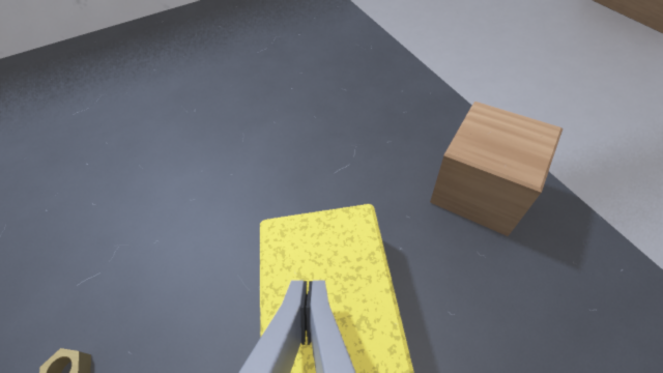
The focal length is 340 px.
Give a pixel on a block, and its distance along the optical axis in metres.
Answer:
[495,167], 0.177 metres

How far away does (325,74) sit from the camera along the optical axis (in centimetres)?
31.6

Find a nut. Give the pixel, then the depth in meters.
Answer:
(64, 359), 0.180 meters

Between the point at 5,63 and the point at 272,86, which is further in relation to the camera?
the point at 5,63

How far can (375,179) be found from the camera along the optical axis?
0.24 m

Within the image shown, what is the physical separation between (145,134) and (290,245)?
0.19m

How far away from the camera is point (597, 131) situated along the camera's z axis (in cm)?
138.8

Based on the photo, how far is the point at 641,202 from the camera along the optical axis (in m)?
1.18

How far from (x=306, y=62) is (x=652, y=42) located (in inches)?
87.30

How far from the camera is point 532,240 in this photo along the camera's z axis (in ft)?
0.67

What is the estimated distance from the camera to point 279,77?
31.9 cm

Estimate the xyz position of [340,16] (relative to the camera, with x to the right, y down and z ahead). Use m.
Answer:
(0.010, -0.191, 0.376)

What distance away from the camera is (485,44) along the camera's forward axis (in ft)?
5.89

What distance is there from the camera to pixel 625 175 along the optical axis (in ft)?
4.11

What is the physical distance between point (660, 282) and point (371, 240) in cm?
16.3

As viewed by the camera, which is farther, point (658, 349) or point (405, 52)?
point (405, 52)

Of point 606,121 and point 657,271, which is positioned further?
point 606,121

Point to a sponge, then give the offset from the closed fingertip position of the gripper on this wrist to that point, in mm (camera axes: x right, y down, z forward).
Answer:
(349, 280), offset (19, -4, 13)

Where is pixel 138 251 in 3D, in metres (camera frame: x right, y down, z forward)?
(-0.127, 0.043, 0.221)

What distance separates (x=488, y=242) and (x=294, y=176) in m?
0.14
